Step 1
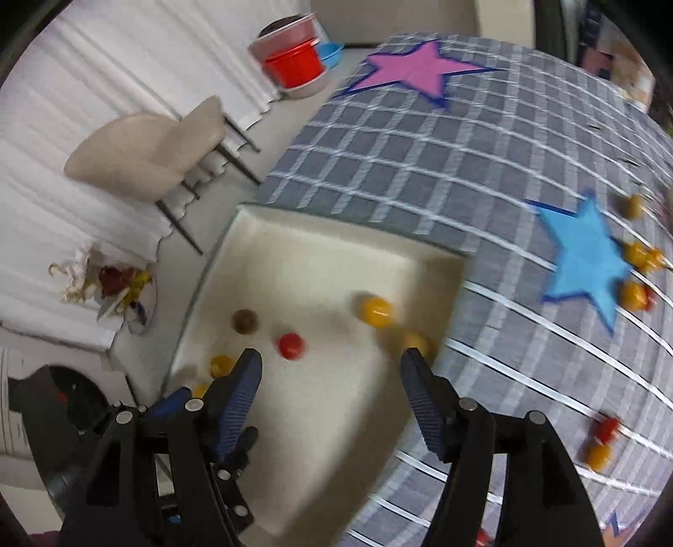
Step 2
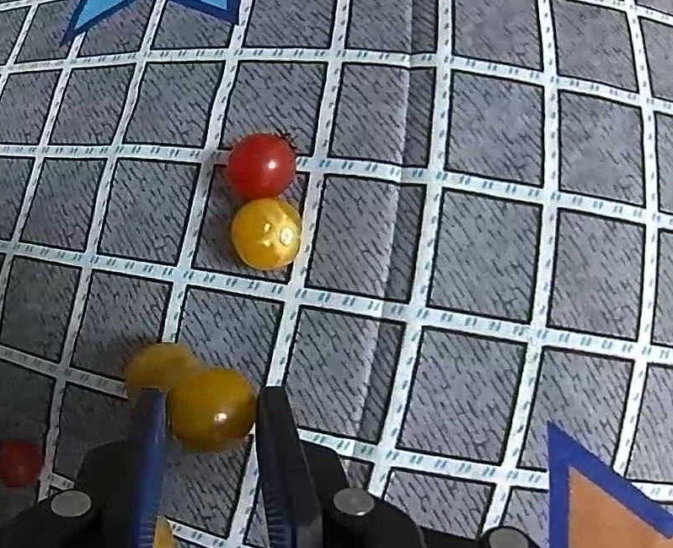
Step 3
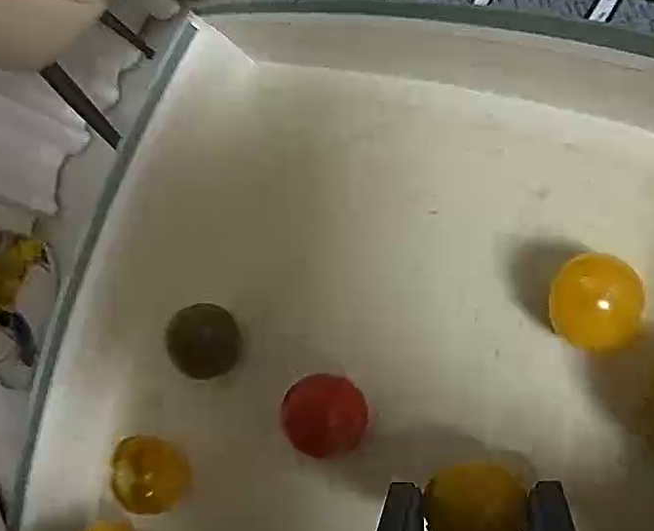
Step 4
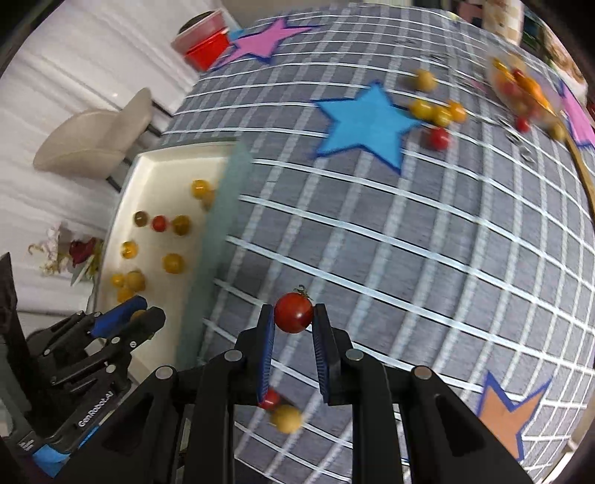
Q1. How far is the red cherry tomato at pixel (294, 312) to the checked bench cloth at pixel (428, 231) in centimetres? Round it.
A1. 12

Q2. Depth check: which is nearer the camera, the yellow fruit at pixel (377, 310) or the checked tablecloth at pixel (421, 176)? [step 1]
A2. yellow fruit

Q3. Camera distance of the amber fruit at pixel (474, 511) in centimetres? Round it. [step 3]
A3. 11

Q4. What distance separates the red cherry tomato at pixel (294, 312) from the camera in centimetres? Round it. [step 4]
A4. 11

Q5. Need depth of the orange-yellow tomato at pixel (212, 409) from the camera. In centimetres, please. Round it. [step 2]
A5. 11

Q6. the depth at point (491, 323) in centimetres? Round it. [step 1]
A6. 16

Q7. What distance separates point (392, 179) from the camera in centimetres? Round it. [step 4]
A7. 18

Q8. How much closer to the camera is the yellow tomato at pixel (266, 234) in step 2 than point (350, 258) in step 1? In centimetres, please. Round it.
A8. 6

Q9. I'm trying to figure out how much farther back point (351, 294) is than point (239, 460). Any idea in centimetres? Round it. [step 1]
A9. 6

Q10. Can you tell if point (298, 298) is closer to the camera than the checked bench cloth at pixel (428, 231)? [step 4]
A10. Yes.

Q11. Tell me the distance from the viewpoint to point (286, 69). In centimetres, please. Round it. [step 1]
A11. 106

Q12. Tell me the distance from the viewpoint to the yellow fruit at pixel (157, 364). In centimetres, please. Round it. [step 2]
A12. 15

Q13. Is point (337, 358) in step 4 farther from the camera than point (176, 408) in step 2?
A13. No.

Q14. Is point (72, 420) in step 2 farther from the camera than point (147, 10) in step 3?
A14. No.

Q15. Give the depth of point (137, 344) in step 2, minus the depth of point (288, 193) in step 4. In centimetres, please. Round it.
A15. -4

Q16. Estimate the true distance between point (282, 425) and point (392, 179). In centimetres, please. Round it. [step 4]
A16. 22

